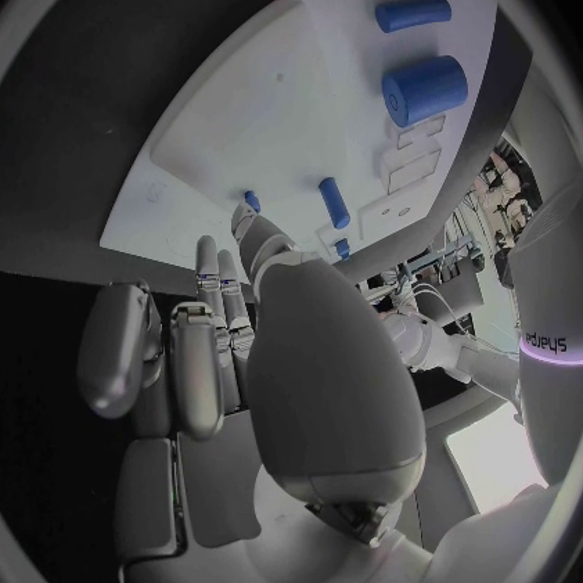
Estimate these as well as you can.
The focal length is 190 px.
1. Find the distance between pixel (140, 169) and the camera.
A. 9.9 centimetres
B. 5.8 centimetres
A
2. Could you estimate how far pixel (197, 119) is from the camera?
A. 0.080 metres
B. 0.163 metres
A
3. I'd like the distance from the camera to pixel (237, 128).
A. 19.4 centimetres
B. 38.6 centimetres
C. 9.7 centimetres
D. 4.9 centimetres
C
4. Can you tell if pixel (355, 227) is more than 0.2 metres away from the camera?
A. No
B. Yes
B
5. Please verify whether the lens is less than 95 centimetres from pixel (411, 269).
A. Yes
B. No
B
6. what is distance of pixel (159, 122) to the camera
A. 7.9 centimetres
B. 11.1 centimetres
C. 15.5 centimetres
A
